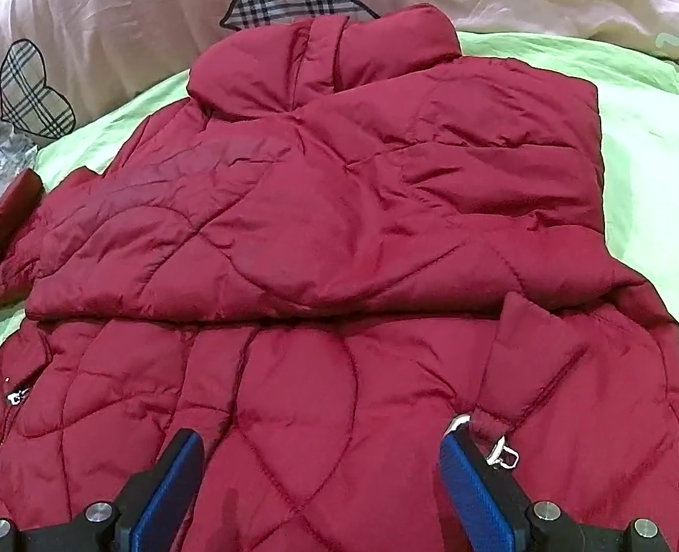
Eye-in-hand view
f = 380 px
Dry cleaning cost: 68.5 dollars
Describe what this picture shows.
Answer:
A quilted dark red jacket lies partly folded on a light green sheet, with two blue and black gripper fingers at the bottom of the view.
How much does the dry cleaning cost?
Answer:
68.5 dollars
Looking at this photo, is the surface at (497,291) farther from the camera than the jacket at (311,230)? (Y/N)
Answer:
N
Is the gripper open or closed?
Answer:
The gripper is open.
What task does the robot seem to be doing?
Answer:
Folding a garment
